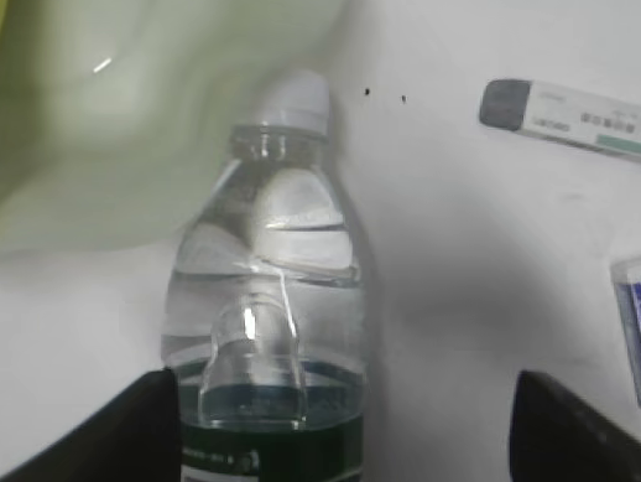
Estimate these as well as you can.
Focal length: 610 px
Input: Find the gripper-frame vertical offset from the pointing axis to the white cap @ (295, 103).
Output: Up by 5.4 cm.
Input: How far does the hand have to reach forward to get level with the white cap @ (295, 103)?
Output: 6.9 cm.
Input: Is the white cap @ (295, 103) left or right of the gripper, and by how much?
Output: Left by 1.2 cm.
